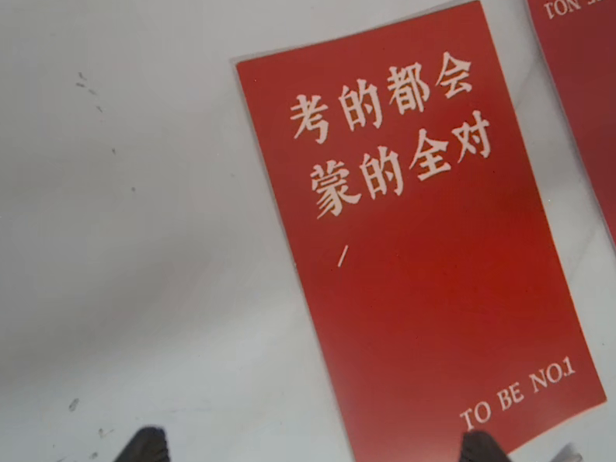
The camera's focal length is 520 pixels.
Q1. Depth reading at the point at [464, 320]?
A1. 17.9 centimeters

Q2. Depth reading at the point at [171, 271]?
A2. 15.7 centimeters

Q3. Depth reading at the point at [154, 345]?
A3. 15.6 centimeters

